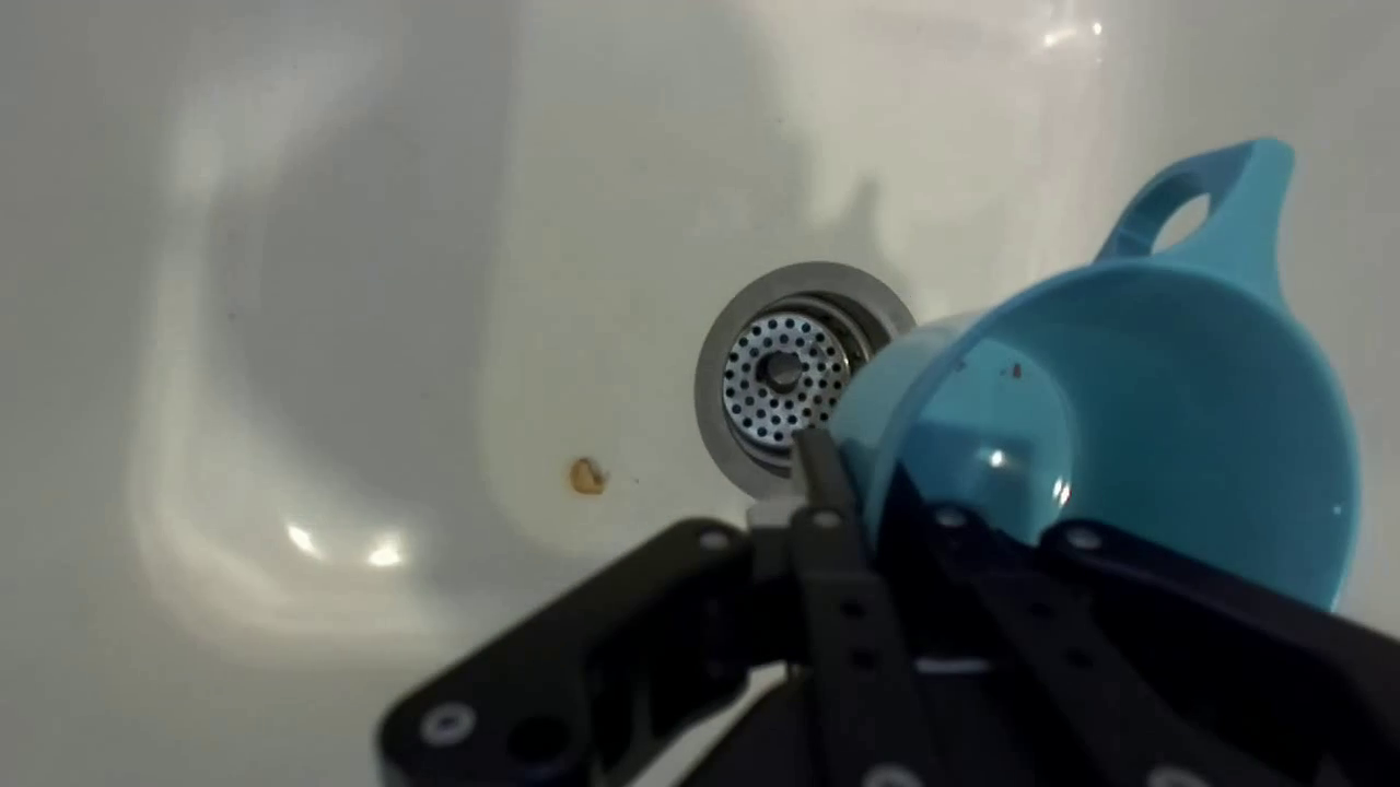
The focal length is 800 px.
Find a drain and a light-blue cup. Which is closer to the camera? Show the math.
Drain: pixel (809, 320), depth ≈ 35.7 cm
Light-blue cup: pixel (1124, 402), depth ≈ 18.2 cm
Compare the depths: 18.2 < 35.7
Answer: light-blue cup
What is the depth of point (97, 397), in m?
0.282
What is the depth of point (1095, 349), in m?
0.180
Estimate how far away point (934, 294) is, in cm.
37.1
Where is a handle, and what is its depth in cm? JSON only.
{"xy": [1247, 227], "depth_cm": 14.4}
